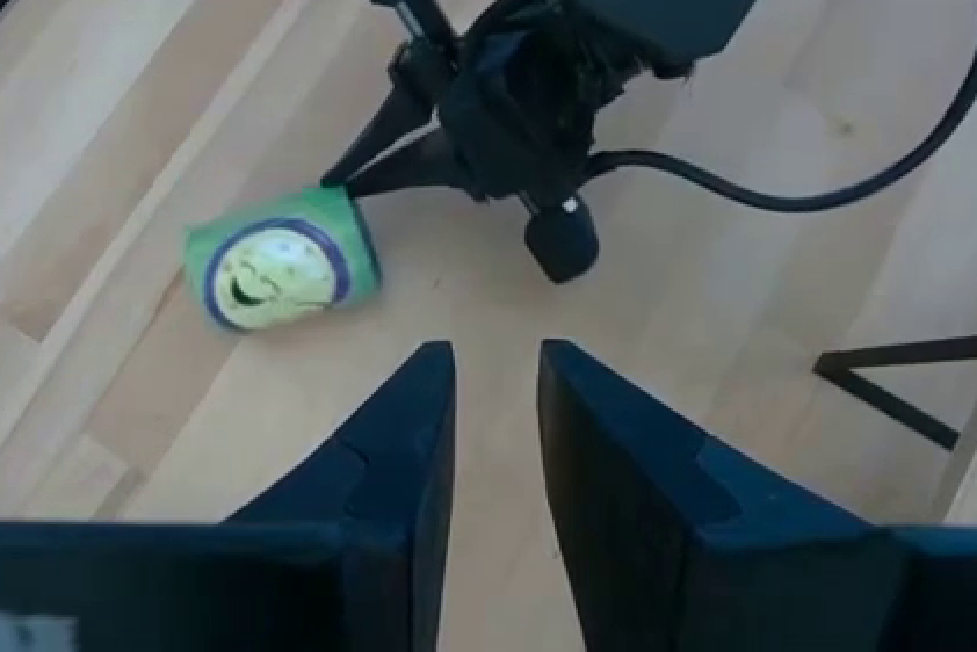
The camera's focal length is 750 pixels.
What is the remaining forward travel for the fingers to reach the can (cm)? Around 23.7cm
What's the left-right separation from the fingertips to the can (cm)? 7.8cm to the left
